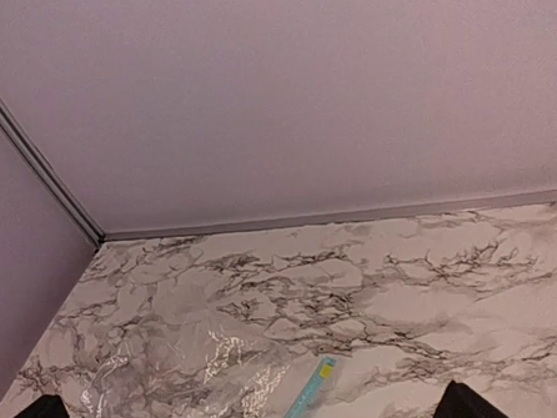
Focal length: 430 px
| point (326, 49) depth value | 19.9 in. |
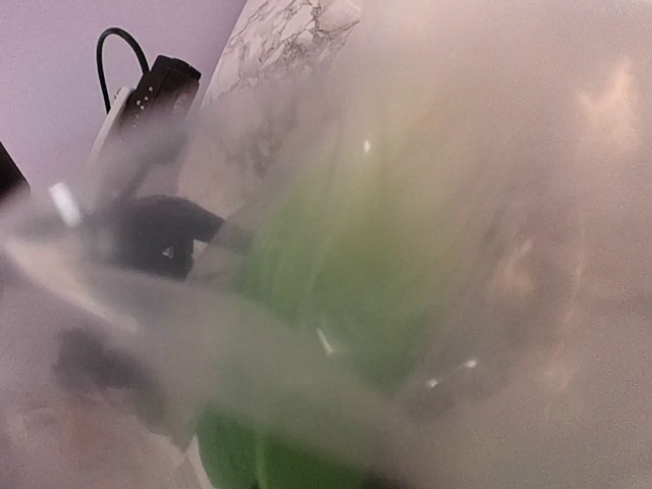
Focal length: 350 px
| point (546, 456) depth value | 3.4 in. |
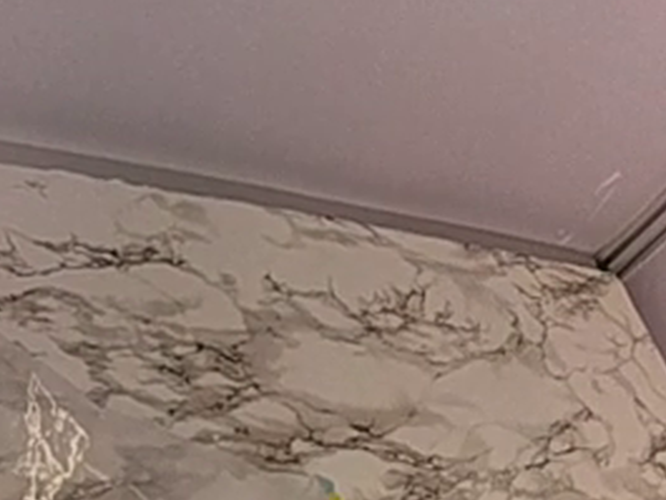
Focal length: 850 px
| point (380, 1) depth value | 22.5 in. |
